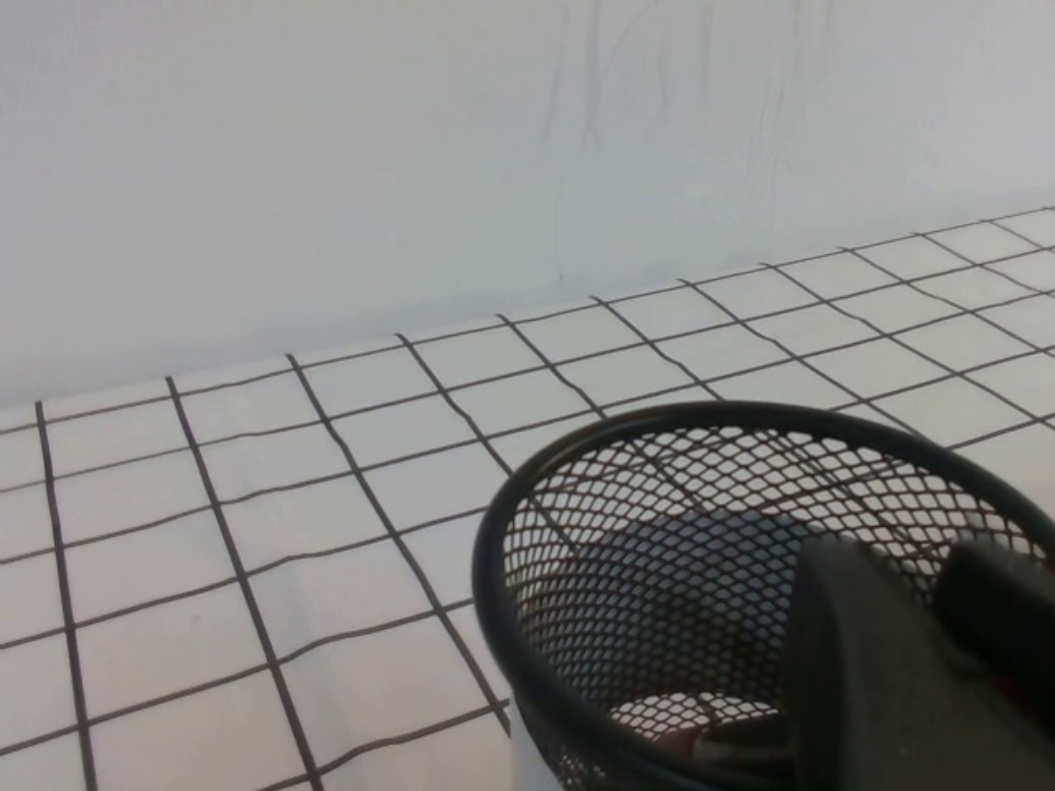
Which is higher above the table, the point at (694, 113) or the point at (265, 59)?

The point at (265, 59)

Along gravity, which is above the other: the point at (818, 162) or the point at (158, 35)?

The point at (158, 35)

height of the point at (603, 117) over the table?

8.5cm

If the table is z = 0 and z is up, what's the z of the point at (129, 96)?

11.5cm

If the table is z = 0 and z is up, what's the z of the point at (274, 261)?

4.4cm

